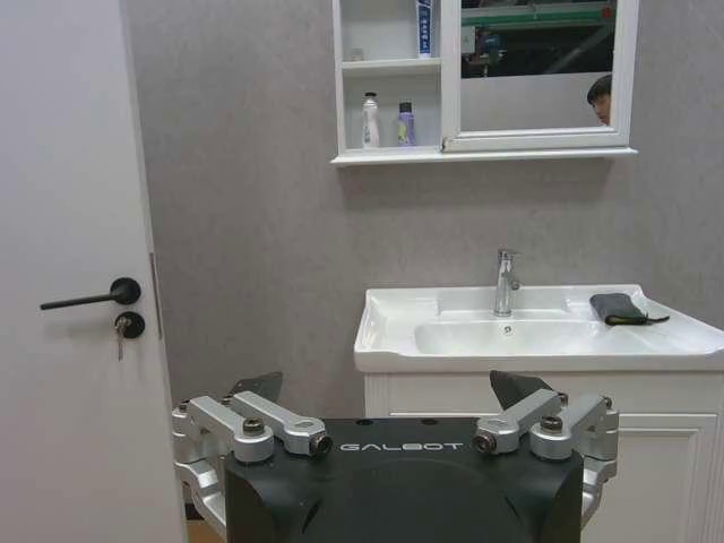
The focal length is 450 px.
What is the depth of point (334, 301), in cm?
138.4
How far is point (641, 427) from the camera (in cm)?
92.1
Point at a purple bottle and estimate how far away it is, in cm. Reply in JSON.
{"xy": [405, 125], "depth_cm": 121.1}
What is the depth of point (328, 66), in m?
1.26
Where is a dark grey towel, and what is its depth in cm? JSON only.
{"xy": [617, 310], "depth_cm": 117.0}
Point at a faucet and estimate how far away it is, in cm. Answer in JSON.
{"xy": [509, 283], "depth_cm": 124.0}
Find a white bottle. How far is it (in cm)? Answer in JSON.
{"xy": [370, 110], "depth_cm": 119.5}
